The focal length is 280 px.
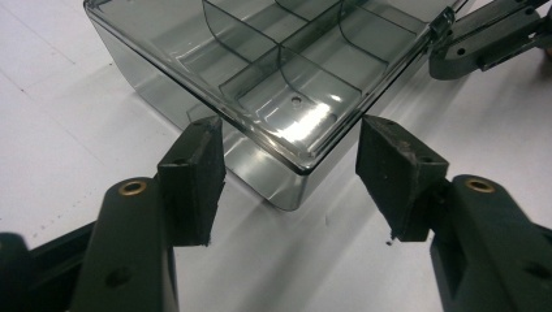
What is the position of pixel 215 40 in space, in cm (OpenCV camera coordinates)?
(-4.0, -7.5, 18.3)

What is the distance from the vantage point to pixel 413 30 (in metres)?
0.200

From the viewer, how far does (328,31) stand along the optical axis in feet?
0.621

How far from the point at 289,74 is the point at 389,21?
0.096 metres

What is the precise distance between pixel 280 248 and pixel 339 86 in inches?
4.00

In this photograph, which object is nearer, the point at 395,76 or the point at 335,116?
the point at 395,76

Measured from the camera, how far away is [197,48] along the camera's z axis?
180mm

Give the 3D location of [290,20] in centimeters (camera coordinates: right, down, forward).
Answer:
(1.0, -9.7, 20.0)

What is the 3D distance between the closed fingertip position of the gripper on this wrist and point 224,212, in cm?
4.4

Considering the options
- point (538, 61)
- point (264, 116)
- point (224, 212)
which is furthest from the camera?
point (538, 61)

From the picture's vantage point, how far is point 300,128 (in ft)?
0.496

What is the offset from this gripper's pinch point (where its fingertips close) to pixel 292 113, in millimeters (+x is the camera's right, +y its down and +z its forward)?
(4, -19, 48)

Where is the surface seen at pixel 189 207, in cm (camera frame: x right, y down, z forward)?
(-2.1, 1.2, 6.9)

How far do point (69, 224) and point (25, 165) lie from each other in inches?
1.63

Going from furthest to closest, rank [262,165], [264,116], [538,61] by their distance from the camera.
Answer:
1. [538,61]
2. [264,116]
3. [262,165]

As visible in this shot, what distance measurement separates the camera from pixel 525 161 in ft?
0.482

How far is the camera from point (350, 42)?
188 mm

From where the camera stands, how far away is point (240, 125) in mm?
94

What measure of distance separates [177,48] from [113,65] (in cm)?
4.0

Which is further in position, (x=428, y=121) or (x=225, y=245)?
(x=428, y=121)

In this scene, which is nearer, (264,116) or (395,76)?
(395,76)

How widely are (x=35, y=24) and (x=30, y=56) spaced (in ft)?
0.111

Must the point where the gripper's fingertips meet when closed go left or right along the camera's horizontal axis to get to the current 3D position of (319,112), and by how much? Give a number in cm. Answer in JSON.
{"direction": "right", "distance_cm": 1.9}

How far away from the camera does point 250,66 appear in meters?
0.157

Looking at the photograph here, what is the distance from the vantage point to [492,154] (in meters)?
0.149

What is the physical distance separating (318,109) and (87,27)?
0.165 metres

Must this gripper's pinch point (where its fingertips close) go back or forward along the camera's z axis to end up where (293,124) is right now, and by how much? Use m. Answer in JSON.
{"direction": "forward", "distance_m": 0.045}
